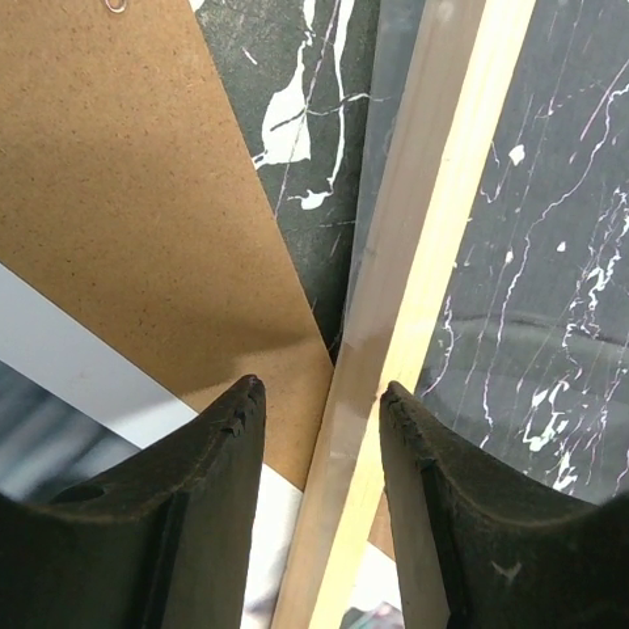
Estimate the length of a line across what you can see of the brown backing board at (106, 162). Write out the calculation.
True size ≈ 6.1 cm
Edge pixels: (21, 276), (201, 38)
Apparent size = √((201 - 21)² + (276 - 38)²) = 298 px
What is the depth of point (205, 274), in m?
0.137
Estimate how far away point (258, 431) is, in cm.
13.5
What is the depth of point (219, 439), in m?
0.098
